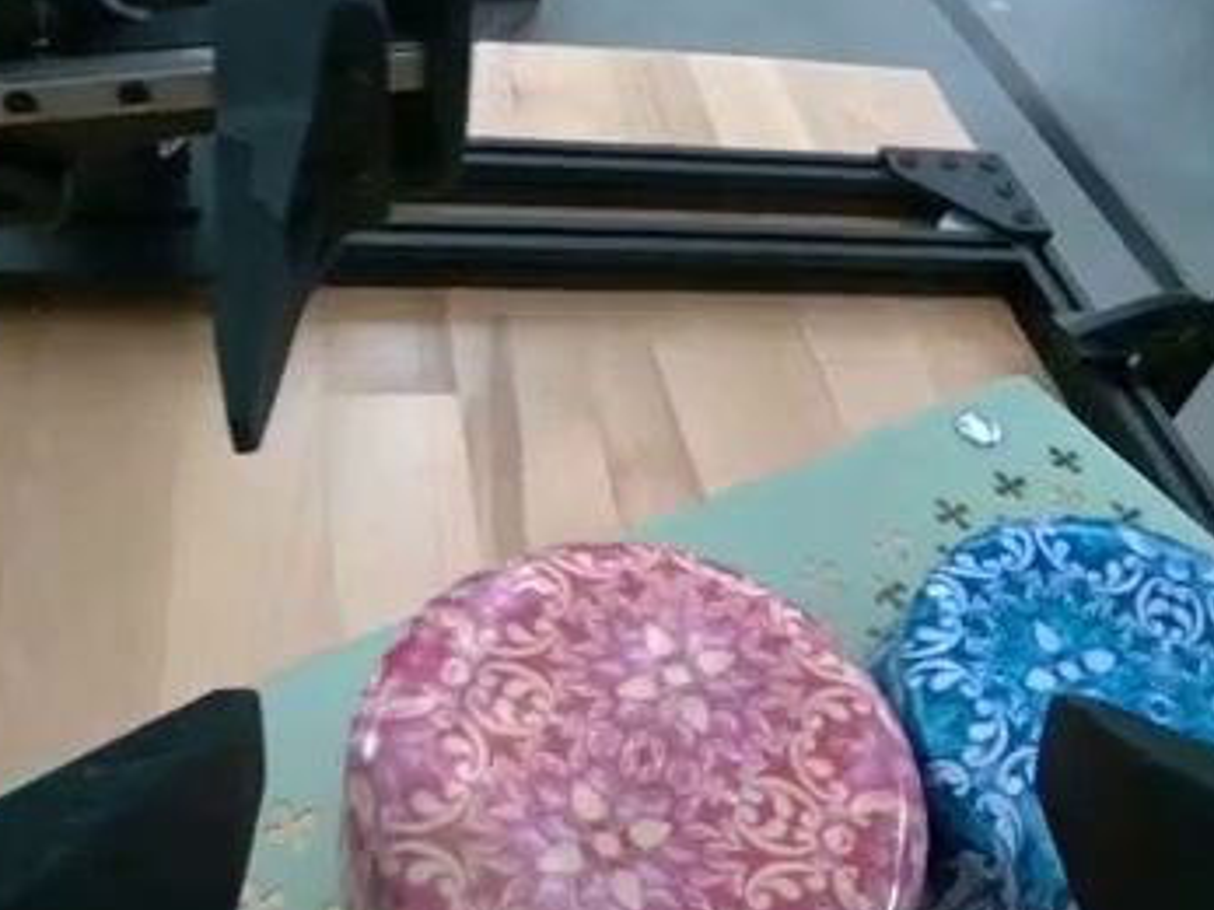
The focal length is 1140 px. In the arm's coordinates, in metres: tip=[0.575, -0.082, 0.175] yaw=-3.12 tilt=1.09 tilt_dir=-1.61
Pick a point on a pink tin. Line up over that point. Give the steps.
Pink tin: pixel (634, 799)
Spot straight below the gripper: (654, 795)
Error right in the image ~ -0.002 m
Error up in the image ~ -0.001 m
Image right, in the arm's axes = (cos(yaw), sin(yaw)) = (cos(-3.12), sin(-3.12)) = (-1.000, -0.022)
Image up, in the arm's axes = (-sin(yaw), cos(yaw)) = (0.022, -1.000)
Move = error right * image right + error up * image up = -0.002 * (-1.000, -0.022) + (-0.001) * (0.022, -1.000) = (0.002, 0.001) m
New position = tip + move = (0.575, -0.082) + (0.002, 0.001) = (0.577, -0.081) m
Length of the move = sqrt(0.002**2 + 0.001**2) = 0.002 m
Already lined up (within 0.02 m)? 0.002 < 0.02, so yes
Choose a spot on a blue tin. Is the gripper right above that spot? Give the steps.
Blue tin: pixel (1149, 614)
Spot straight below the gripper: (654, 795)
Error right in the image ~ 0.068 m
Error up in the image ~ 0.034 m
Image right, in the arm's axes = (cos(yaw), sin(yaw)) = (cos(-3.12), sin(-3.12)) = (-1.000, -0.022)
Image up, in the arm's axes = (-sin(yaw), cos(yaw)) = (0.022, -1.000)
Move = error right * image right + error up * image up = 0.068 * (-1.000, -0.022) + 0.034 * (0.022, -1.000) = (-0.067, -0.035) m
New position = tip + move = (0.575, -0.082) + (-0.067, -0.035) = (0.508, -0.117) m
Length of the move = sqrt((-0.067)**2 + (-0.035)**2) = 0.076 m
Lined up (within 0.02 m)? 0.076 >= 0.02, so no
